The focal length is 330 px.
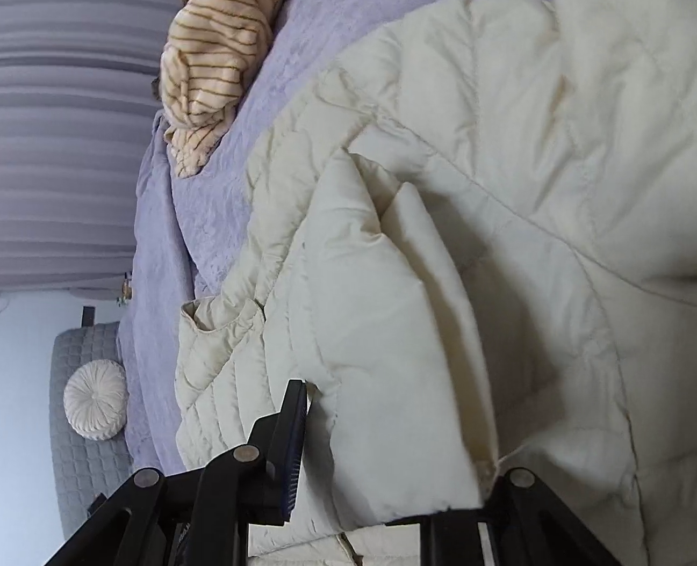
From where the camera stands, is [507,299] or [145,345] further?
[145,345]

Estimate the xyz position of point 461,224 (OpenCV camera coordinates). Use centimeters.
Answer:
(3.9, -2.1, 10.8)

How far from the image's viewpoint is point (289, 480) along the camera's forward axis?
69 millimetres

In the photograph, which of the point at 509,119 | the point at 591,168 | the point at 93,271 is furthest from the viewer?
the point at 93,271

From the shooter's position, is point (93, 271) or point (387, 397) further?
point (93, 271)

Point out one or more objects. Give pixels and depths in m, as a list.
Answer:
- jacket (527, 209): 0.088 m

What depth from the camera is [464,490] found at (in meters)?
0.06

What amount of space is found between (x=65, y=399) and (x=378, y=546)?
1.60 m

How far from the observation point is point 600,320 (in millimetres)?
68

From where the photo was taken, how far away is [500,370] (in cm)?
9.2

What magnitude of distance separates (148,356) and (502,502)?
80.8 cm

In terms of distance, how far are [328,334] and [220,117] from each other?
41.2 cm

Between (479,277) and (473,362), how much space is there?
3.5 cm

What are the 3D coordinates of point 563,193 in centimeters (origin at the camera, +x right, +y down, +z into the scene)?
(6.3, -2.7, 7.9)

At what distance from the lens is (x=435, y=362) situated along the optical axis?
0.239ft

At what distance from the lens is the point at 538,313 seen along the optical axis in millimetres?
84

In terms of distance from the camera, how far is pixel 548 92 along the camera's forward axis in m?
0.08

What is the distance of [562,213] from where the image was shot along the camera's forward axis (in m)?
0.08
